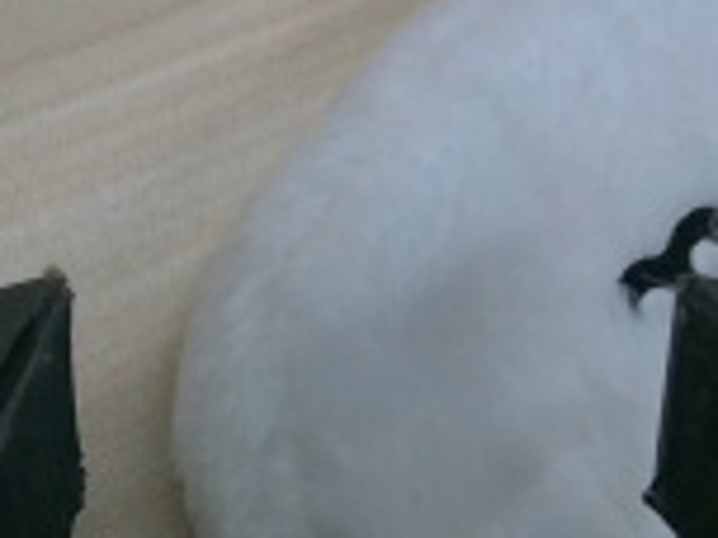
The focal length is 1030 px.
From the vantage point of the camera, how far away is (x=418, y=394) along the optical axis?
12.4cm

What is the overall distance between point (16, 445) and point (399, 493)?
0.200ft

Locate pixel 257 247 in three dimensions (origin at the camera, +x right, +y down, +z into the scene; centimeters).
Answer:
(-1.3, -0.3, 13.1)

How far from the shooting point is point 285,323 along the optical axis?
114 millimetres

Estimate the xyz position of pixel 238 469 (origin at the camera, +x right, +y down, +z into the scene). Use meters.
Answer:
(-0.015, 0.024, 0.123)

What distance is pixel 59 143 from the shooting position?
13.3 cm

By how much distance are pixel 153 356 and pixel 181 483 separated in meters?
0.02

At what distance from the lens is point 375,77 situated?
0.476 feet

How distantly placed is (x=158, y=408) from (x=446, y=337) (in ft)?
0.12

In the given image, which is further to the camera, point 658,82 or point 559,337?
point 658,82

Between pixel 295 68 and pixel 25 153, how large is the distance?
4.0 centimetres

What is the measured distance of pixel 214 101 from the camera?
0.464 ft

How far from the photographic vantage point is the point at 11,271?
126 mm

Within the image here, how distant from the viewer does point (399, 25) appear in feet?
0.51

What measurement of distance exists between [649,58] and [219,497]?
89mm

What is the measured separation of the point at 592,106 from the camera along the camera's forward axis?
15.0 cm

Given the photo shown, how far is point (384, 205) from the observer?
0.406 feet

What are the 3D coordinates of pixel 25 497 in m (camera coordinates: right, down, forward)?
(-0.027, 0.019, 0.082)
